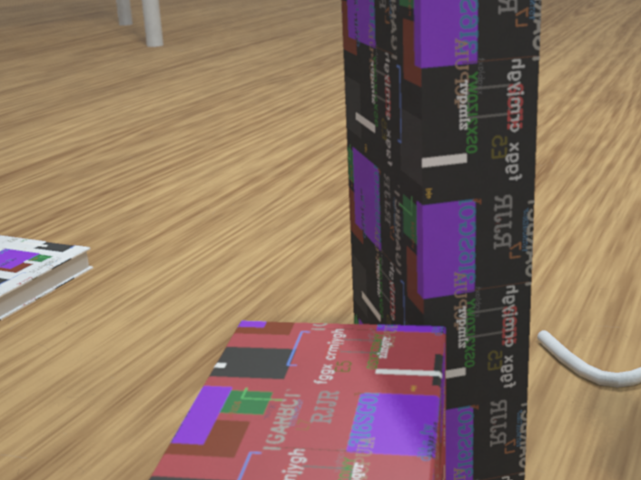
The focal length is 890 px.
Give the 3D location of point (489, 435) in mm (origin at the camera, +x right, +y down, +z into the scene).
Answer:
(59, 68, 310)

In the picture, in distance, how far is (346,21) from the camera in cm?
33.4

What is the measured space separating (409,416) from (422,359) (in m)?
0.032

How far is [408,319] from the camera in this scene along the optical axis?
306mm

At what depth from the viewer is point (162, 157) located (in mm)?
813

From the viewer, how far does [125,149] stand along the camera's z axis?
84.8cm

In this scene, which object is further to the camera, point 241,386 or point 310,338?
point 310,338

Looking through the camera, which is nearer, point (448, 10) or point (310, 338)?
point (448, 10)

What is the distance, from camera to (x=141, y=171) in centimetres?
76.9

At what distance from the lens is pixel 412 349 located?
0.269 m

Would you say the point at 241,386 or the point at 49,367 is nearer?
the point at 241,386

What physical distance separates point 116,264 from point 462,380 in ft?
1.046

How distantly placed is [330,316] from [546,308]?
114 mm

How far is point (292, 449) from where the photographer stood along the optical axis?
0.222 meters

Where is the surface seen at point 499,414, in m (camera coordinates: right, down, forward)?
(0.062, 0.060, 0.308)

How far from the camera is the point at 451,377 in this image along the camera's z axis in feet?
0.980

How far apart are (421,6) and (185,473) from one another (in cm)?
14.3
